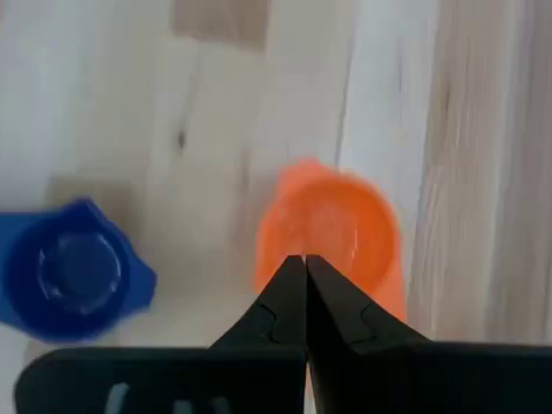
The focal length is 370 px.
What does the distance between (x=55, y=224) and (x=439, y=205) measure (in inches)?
7.01

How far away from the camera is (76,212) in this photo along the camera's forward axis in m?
0.15

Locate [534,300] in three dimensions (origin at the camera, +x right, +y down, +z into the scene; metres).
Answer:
(0.131, 0.048, 0.192)

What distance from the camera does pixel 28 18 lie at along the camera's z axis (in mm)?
166

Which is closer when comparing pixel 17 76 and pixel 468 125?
pixel 17 76

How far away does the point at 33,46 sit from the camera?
0.17 meters

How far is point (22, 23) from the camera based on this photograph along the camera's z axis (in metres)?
0.17

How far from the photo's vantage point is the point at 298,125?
7.10 inches

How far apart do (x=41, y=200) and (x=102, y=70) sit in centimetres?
6.6

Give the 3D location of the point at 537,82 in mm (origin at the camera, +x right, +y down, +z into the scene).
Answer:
(137, -65, 198)

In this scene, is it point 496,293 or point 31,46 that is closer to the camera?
point 31,46

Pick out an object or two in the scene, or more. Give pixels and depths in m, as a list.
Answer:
- dark blue cup (64, 274): 0.158 m
- orange cup (329, 239): 0.178 m

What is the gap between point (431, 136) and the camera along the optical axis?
189mm

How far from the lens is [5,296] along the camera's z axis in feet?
0.47

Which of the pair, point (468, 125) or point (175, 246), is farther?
point (468, 125)

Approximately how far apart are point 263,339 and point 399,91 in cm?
16.3

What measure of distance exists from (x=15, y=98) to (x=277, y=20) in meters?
0.13

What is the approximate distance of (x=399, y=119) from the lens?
187 millimetres
